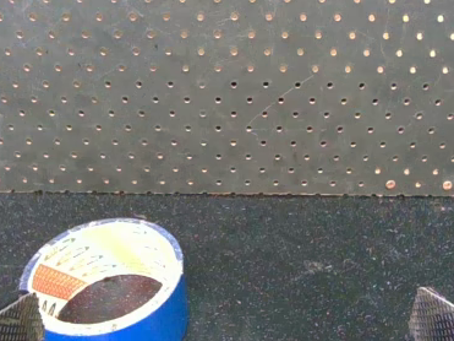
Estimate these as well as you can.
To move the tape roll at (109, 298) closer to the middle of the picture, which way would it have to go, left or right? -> right
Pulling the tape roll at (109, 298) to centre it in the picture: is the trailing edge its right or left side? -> left
